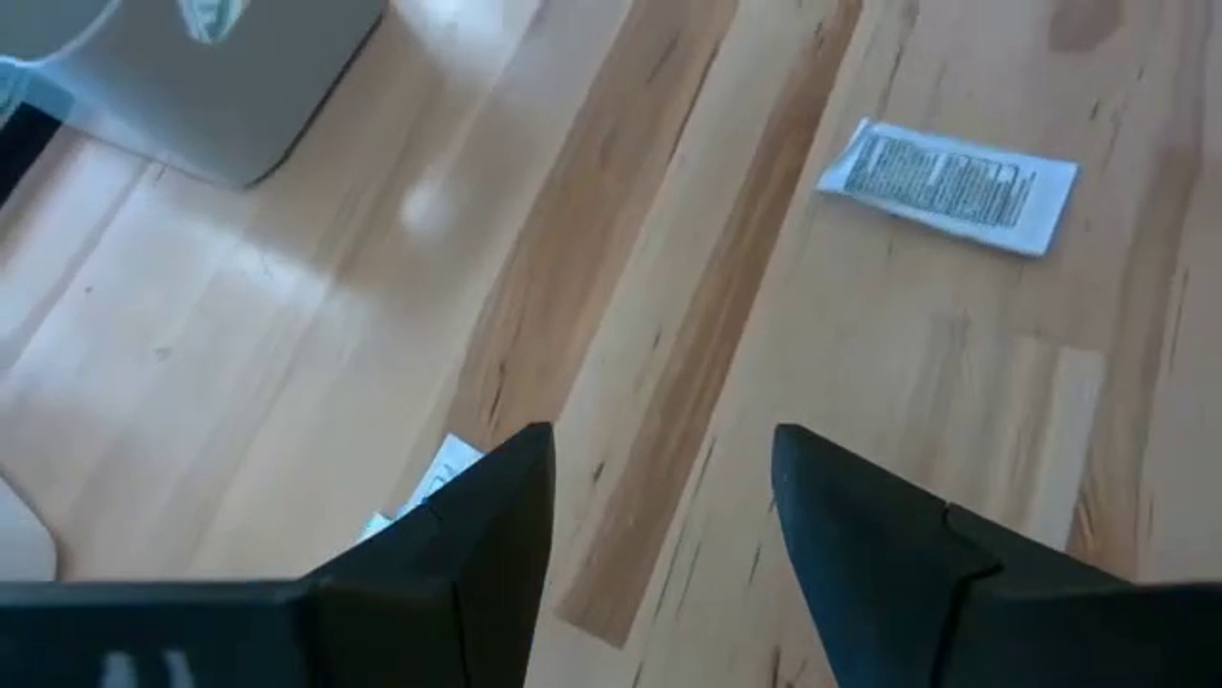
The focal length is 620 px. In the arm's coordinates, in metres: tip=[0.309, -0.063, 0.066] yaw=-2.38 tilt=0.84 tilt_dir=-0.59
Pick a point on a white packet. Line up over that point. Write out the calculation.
White packet: pixel (982, 192)
Going straight down, the gripper lands at: (710, 528)
Error right in the image ≈ 0.085 m
Error up in the image ≈ 0.088 m
Image right, in the arm's axes = (cos(yaw), sin(yaw)) = (cos(-2.38), sin(-2.38)) = (-0.724, -0.690)
Image up, in the arm's axes = (-sin(yaw), cos(yaw)) = (0.690, -0.724)
Move = error right · image right + error up · image up = 0.085 · (-0.724, -0.690) + 0.088 · (0.690, -0.724) = (-0.001, -0.122) m
Target = tip + move = (0.309, -0.063) + (-0.001, -0.122) = (0.308, -0.185) m
Distance to move = √((-0.001)² + (-0.122)²) = 0.122 m
Lined up already (within 0.02 m)? 0.122 ≥ 0.02, so no
